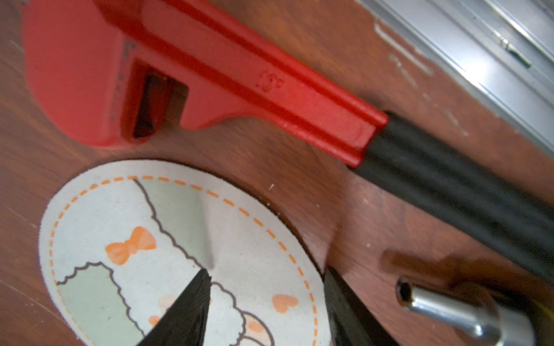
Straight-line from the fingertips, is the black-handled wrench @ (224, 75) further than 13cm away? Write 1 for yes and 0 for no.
0
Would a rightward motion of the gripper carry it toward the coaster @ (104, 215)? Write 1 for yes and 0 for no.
0
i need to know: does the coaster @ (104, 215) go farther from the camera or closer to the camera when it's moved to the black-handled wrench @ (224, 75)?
Closer
